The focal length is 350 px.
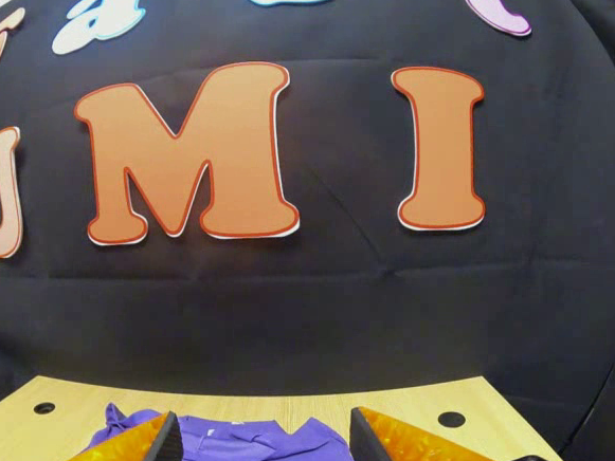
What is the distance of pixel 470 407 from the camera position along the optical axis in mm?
546

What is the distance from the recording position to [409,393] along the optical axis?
2.058ft

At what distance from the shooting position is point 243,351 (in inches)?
23.25

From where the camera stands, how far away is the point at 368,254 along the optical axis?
540mm

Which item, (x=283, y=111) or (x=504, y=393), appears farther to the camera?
(x=504, y=393)

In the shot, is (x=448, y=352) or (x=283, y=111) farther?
(x=448, y=352)

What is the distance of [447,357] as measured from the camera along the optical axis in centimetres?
61.9

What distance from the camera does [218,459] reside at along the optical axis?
1.334 feet

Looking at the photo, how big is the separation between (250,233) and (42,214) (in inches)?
15.56

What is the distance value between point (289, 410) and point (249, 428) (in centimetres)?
10.8

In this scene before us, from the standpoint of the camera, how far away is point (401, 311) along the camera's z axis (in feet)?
1.894

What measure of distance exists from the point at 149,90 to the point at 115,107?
0.063 meters

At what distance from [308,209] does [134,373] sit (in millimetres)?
535

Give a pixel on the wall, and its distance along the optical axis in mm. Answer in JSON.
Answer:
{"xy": [313, 324], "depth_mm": 577}

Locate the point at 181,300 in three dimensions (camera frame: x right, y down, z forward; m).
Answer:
(-0.218, 0.137, 0.551)

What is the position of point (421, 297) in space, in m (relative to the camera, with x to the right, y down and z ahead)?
(0.206, 0.128, 0.570)

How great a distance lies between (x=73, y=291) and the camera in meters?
0.534

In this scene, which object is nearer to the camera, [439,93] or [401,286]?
[439,93]
